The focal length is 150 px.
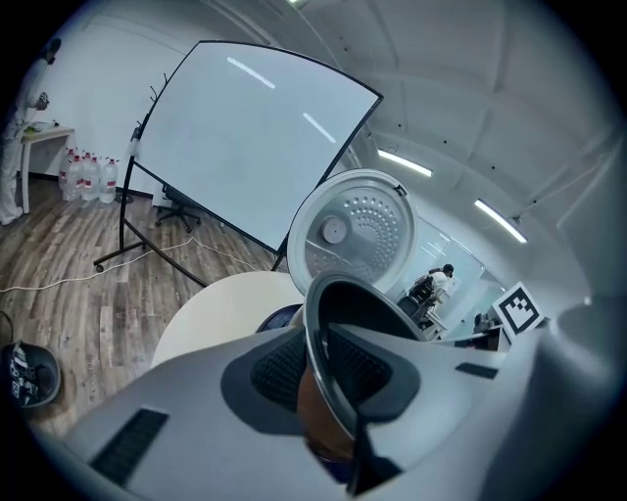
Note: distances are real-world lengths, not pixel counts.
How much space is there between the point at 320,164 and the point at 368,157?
461.5cm

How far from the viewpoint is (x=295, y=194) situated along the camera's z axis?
23.23 inches

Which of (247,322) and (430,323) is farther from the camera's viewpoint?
(430,323)

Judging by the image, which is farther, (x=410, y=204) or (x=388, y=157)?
(x=388, y=157)

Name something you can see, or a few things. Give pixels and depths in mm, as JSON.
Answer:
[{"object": "whiteboard stand", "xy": [246, 148], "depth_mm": 512}]

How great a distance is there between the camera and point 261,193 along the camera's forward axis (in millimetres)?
584

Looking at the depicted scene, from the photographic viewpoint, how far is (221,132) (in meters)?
0.477

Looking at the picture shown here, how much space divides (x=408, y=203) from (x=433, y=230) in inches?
156.52

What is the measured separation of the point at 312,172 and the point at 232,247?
1820 millimetres

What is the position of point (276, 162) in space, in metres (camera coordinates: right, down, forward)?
(-0.153, -0.372, 0.541)

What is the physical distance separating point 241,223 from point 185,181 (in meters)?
0.375

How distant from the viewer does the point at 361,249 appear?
26.2 centimetres

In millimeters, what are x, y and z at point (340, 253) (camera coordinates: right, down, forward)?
(46, 2, 255)

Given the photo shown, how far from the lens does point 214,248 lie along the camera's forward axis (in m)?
1.672

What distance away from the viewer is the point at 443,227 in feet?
9.549

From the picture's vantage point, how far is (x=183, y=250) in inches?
51.66

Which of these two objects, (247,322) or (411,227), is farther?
(247,322)

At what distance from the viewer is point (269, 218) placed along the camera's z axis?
2.050 ft
